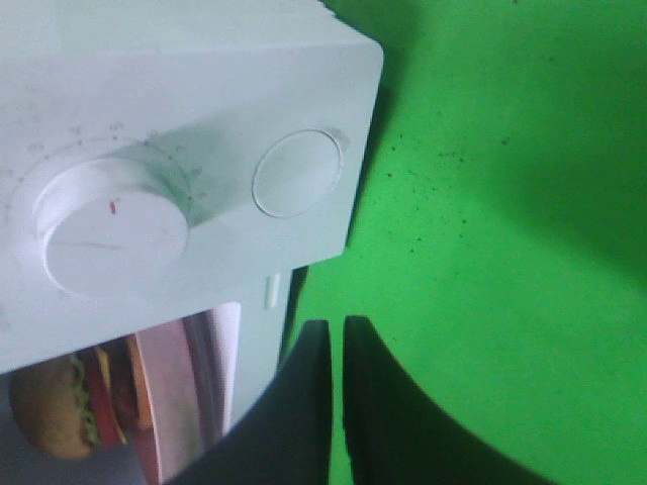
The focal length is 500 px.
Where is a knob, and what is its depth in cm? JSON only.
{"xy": [111, 227], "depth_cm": 12.8}
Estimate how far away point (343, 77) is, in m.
0.156
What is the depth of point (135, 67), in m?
0.123
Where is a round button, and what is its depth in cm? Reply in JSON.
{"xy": [295, 175], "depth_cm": 16.9}
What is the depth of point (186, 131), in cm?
13.9
